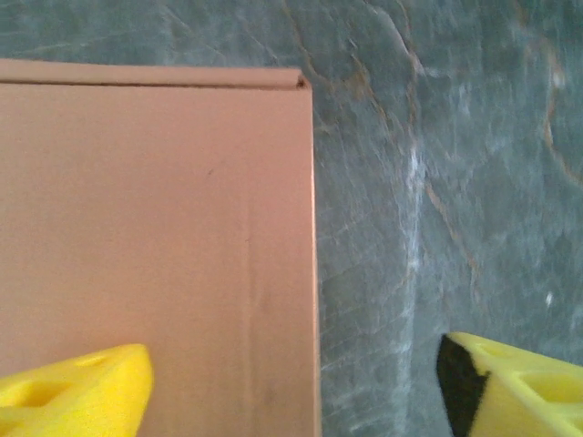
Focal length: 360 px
The distance between the lens and point column 332, row 388 is 14 centimetres.
The distance between the lens and point column 26, row 376 is 7 centimetres.
The distance between the lens and point column 332, row 75 is 15 centimetres.
The distance between the lens and point column 557, row 142 is 16 centimetres.
The distance between the lens and point column 445, row 154 is 15 centimetres.
The distance between the lens and point column 534, row 248 is 16 centimetres.
